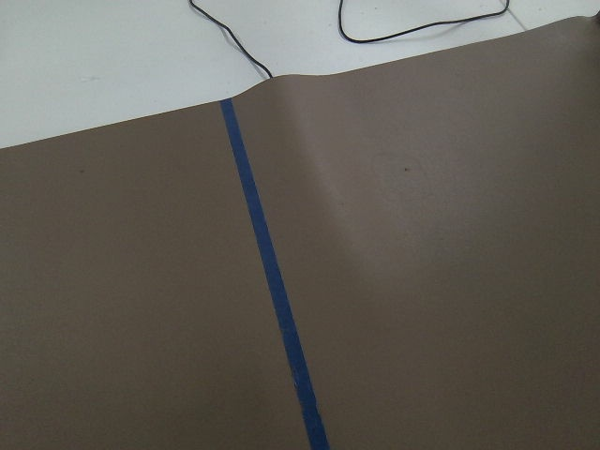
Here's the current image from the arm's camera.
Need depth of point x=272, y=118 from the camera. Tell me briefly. It's about 36.5 centimetres away.
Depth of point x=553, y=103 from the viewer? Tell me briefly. Around 36.4 centimetres.
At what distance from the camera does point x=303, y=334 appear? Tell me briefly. That's 27.4 centimetres.
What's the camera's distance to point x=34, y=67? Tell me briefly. Close to 56.0 centimetres.
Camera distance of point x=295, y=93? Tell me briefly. Roughly 37.6 centimetres.
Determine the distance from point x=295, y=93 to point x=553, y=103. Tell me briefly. Best guess: 21.6 centimetres.
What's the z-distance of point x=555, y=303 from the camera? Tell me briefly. Close to 27.9 centimetres.
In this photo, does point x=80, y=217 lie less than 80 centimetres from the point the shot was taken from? yes
